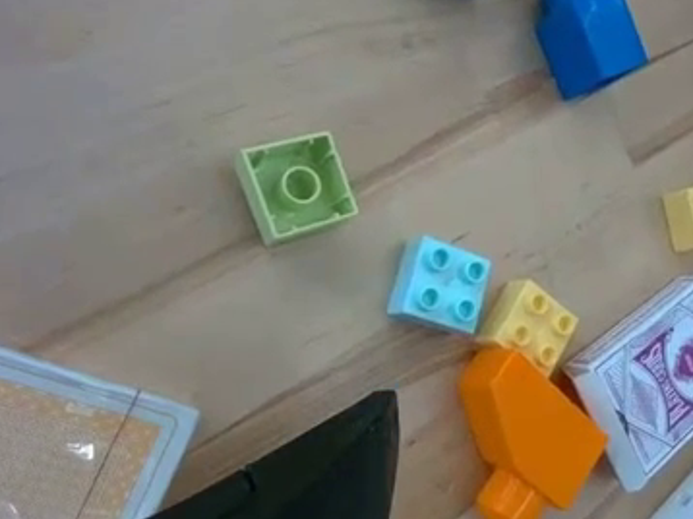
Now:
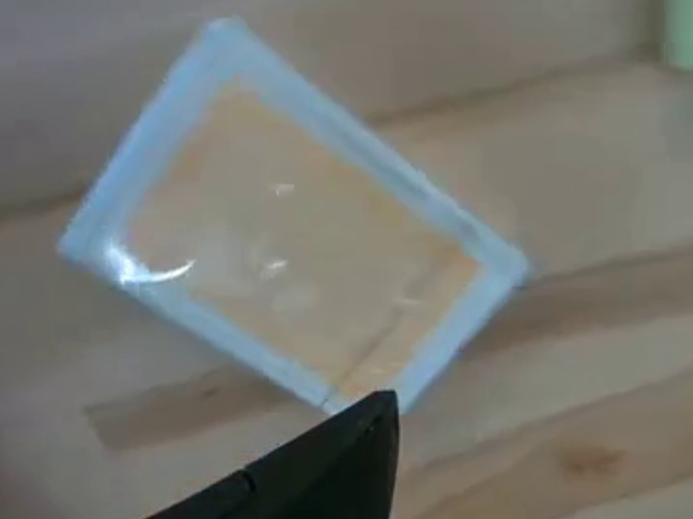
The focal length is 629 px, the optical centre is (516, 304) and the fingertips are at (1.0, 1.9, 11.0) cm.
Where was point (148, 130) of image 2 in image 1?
out of view
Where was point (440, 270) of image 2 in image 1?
[119, 441]
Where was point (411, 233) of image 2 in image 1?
[77, 420]
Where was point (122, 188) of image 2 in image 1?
out of view
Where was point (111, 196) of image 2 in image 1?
out of view
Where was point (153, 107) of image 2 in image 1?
out of view
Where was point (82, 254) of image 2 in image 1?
out of view
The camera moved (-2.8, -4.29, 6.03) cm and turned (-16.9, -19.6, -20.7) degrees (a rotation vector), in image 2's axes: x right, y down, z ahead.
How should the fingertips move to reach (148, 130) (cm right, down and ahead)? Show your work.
Match in image 1: out of view, so can't triangulate
Depth ≈ 14.0 cm
Right of the camera = (x - centre x) · depth / focal length = (148 - 516) · 14.0 / 629 = -8.2 cm
Down from the camera = (y - centre y) · depth / focal length = (130 - 304) · 14.0 / 629 = -3.9 cm
From the fingertips = (right, down, depth) - fingertips = (-8.2, -3.9, 14.0) - (1.0, 1.9, 11.0) = (-9.2, -5.8, 3.0) cm
Would the fingertips close on that exact spot? no
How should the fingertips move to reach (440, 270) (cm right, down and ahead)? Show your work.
Match in image 1: (119, 441)
Lens distortion: small
With the camera's turn undone = (119, 441) rotated by (16.9, 19.6, 20.7) degrees = (382, 156)
Shift in y = 156 - 270 = -114 px
Pixels from centre = 156 - 304 = -148 px
Depth = (focal length · move down - pixels from centre · move ahead) / shift = (629 · (-4.29) - (-148) · 6.03) / (-114) = (-2698.41 - (-892.44)) / (-114) = -1805.97 / (-114) = 15.8 cm
Right of the camera = (x - centre x) · depth / focal length = (440 - 516) · 15.8 / 629 = -1.9 cm
Down from the camera = (y - centre y) · depth / focal length = (270 - 304) · 15.8 / 629 = -0.9 cm
From the fingertips = (right, down, depth) - fingertips = (-1.9, -0.9, 15.8) - (1.0, 1.9, 11.0) = (-2.9, -2.8, 4.8) cm
Would the fingertips close on that exact spot? no
